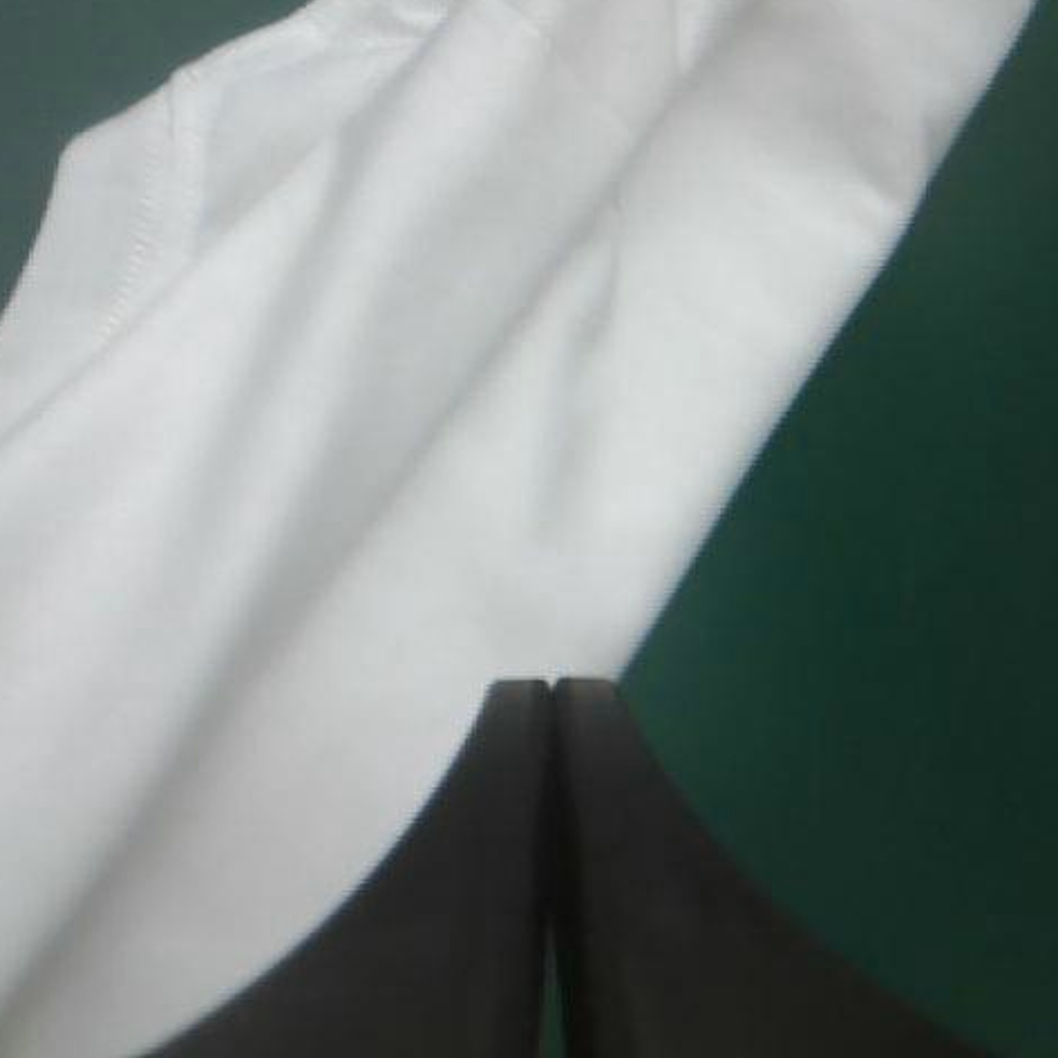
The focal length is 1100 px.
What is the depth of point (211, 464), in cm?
21.8
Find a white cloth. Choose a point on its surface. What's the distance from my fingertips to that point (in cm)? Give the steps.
Where the fingertips would meet: at (562, 756), depth ≈ 12.0 cm
White cloth: at (410, 329), depth ≈ 24.2 cm
Forward = object depth - fingertip depth = 24.2 - 12.0 = 12.2 cm
Right of the fingertips ≈ -3.2 cm
Down from the fingertips ≈ -6.1 cm
Straight-line distance = √(forward² + right² + down²) = √(12.2² + (-3.2)² + (-6.1)²) = 14.0 cm
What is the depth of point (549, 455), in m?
0.251
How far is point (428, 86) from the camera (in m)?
0.258
